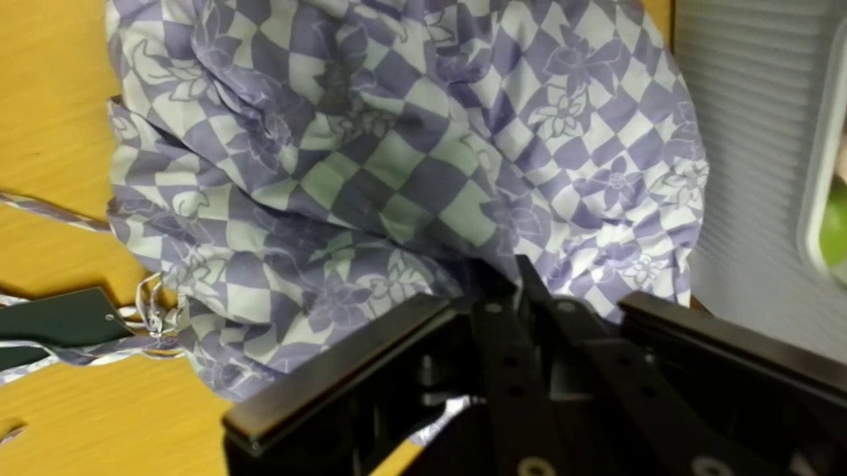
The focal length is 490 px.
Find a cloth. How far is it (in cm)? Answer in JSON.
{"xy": [397, 165], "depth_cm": 16.3}
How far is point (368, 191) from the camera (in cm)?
16.6
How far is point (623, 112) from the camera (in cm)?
20.1
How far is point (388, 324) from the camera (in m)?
0.120
